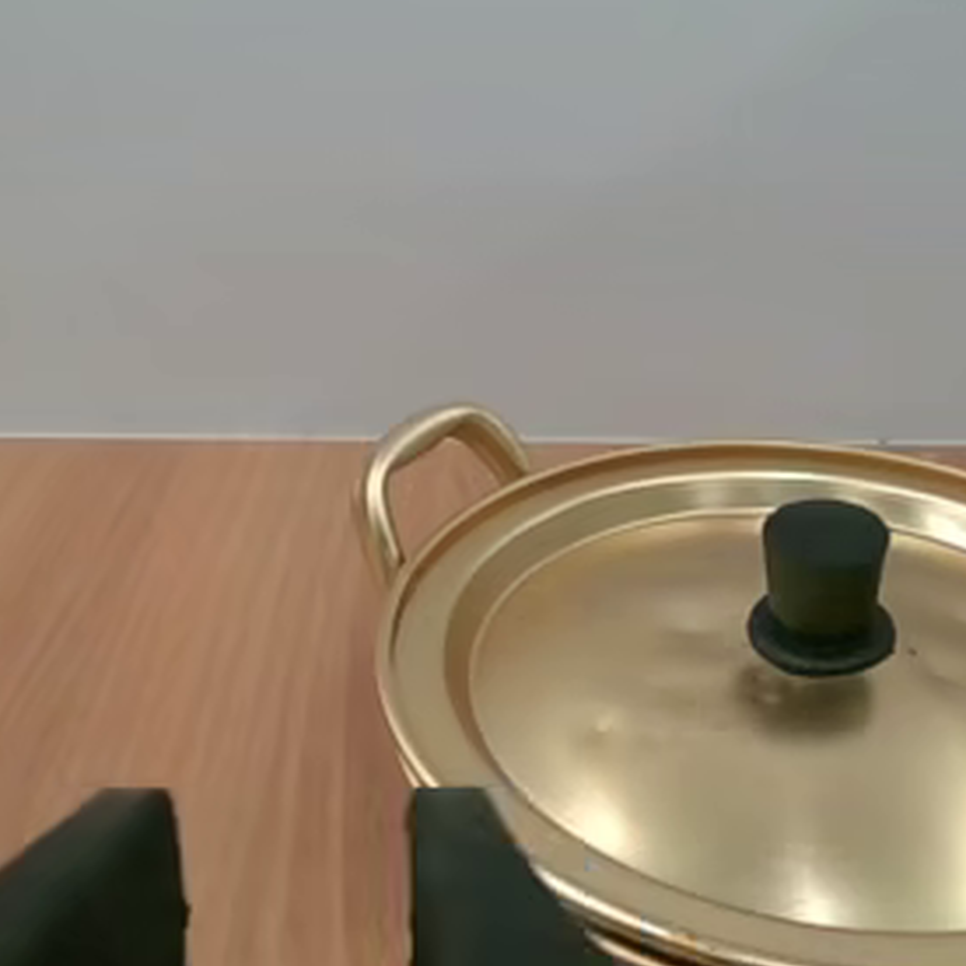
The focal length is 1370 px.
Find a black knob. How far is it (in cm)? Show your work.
Pixel: (827, 586)
Edges: (820, 498), (820, 677)
Size in the image = 677 - 498 = 179 px
Physical size: about 3.3 cm
Depth = focal length * physical size / size in the image = 1370 * 3.3 / 179 = 25.3 cm
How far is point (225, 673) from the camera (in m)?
0.38
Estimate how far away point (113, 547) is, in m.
0.44
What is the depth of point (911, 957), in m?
0.19
